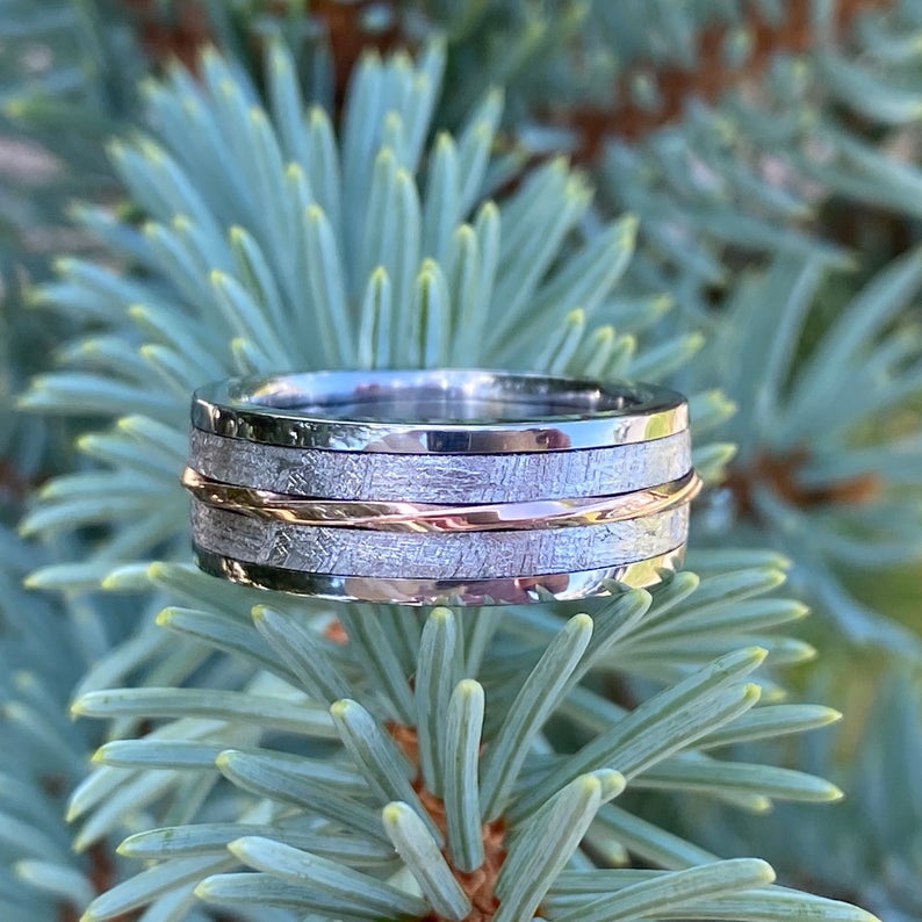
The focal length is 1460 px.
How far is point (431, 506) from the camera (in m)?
0.064
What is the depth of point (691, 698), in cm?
5.7
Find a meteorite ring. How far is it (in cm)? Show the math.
Pixel: (440, 483)
Edges: (182, 480), (698, 487)
Apparent size = √((698 − 182)² + (487 − 480)²) = 516 px
True size ≈ 2.3 cm
Depth = focal length × true size ÷ apparent size = 1460 × 2.3 ÷ 516 = 6.5 cm
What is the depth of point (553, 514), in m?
0.065
